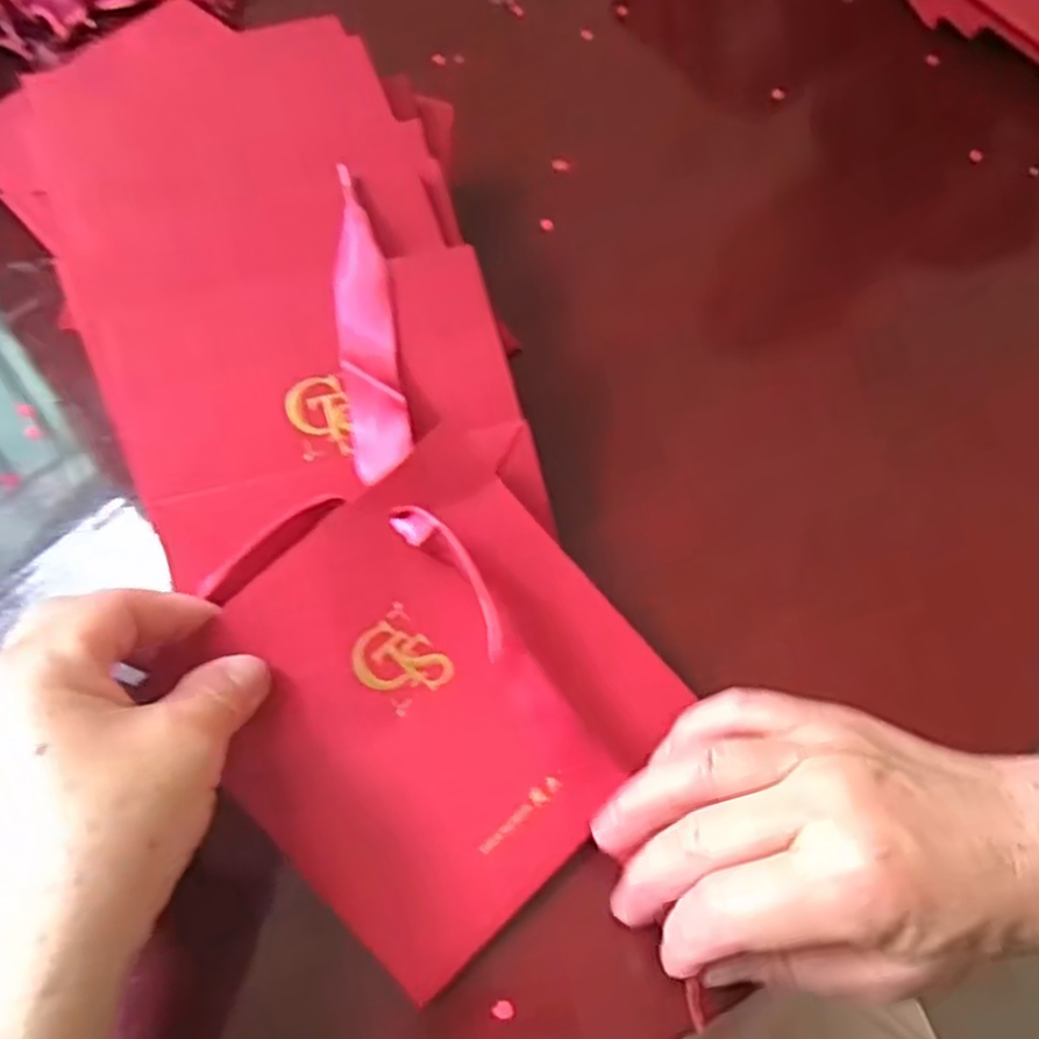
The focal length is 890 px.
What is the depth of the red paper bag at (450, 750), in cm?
29.9
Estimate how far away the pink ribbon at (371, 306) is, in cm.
32.7
